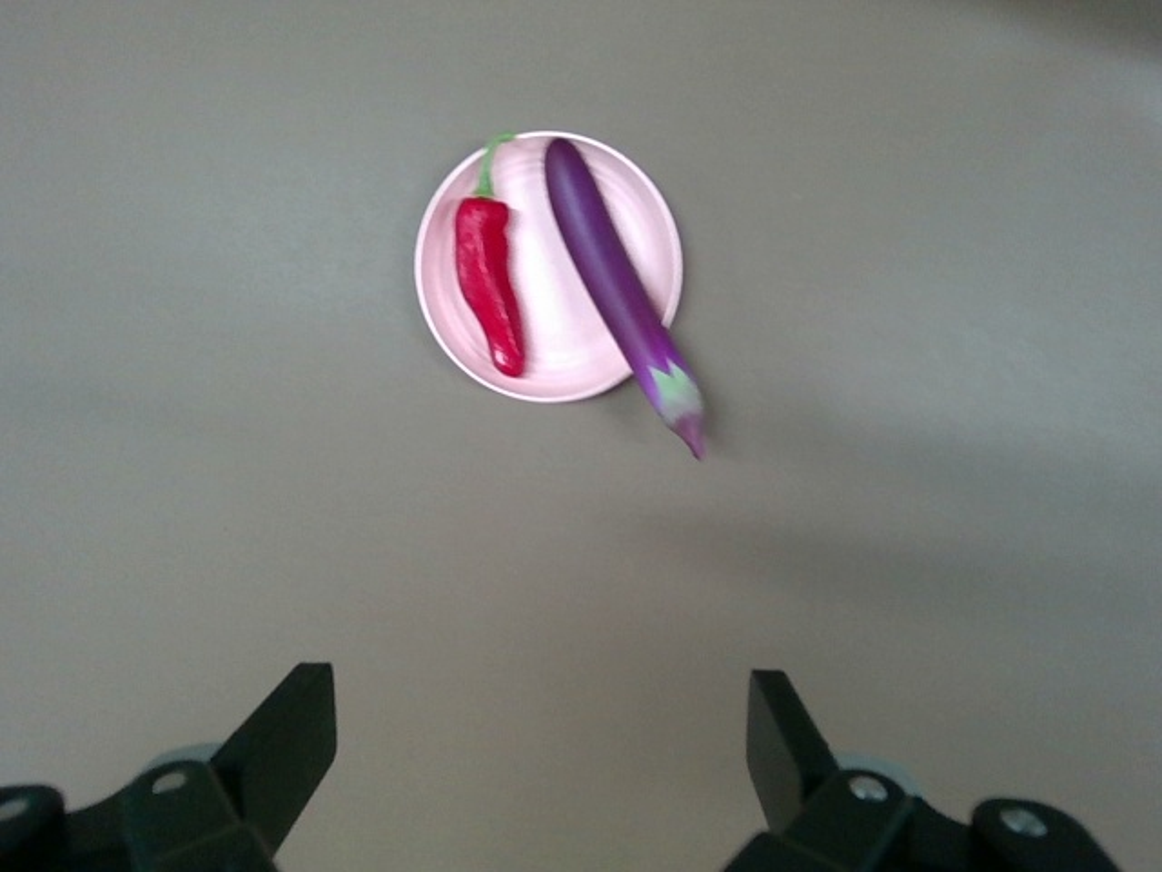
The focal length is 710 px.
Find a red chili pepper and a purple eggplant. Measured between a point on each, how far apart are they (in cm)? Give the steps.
Red chili pepper: pixel (482, 217), depth ≈ 50.9 cm
Purple eggplant: pixel (590, 237), depth ≈ 49.9 cm
Difference in the image plane ≈ 8.1 cm
Depth difference = 50.9 − 49.9 = 1.0 cm
Straight-line distance = √(difference in the image plane² + depth difference²) = √(8.1² + 1.0²) = 8.2 cm
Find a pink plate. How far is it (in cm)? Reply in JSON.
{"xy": [574, 362], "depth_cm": 55.3}
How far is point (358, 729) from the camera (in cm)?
61.6
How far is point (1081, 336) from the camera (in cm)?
54.8
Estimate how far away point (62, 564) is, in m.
0.601
